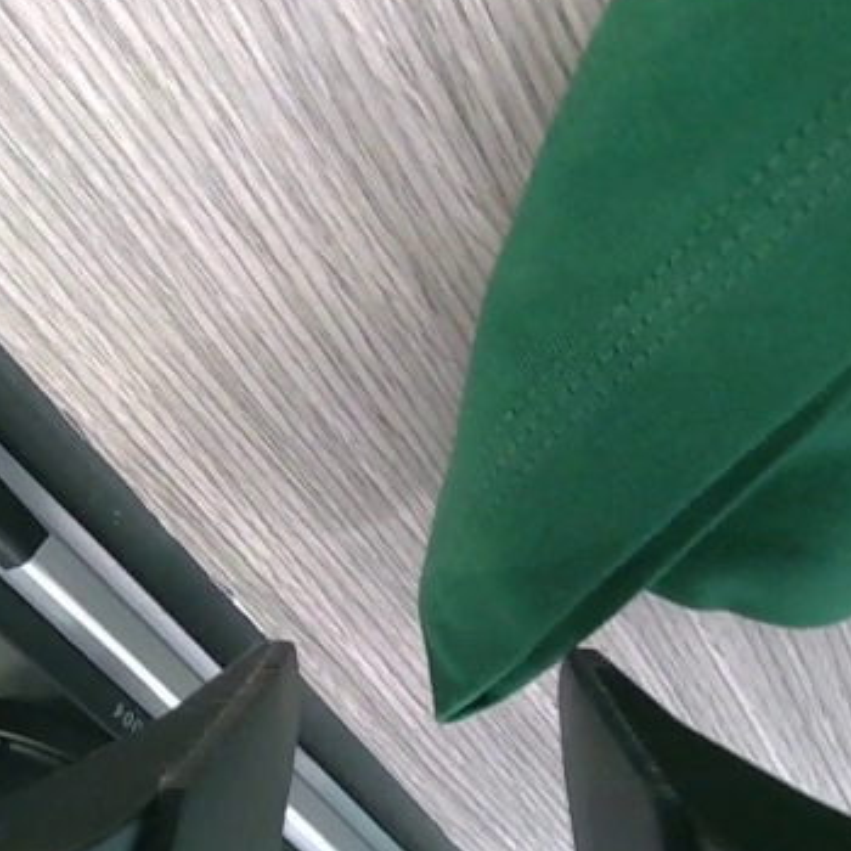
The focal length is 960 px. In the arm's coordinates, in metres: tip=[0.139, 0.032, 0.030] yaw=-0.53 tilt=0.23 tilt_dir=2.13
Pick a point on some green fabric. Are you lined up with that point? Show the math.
Green fabric: pixel (844, 339)
Going straight down, the gripper lands at: (453, 556)
Error right in the picture ≈ 0.048 m
Error up in the picture ≈ 0.058 m
Picture right, in the arm's axes = (cos(yaw), sin(yaw)) = (cos(-0.53), sin(-0.53)) = (0.863, -0.506)
Picture up, in the arm's axes = (-sin(yaw), cos(yaw)) = (0.506, 0.863)
Move = error right · picture right + error up · picture up = 0.048 · (0.863, -0.506) + 0.058 · (0.506, 0.863) = (0.071, 0.026) m
New position = tip + move = (0.139, 0.032) + (0.071, 0.026) = (0.210, 0.058) m
Distance to move = √(0.071² + 0.026²) = 0.076 m
Lined up (within 0.02 m)? 0.076 ≥ 0.02, so no
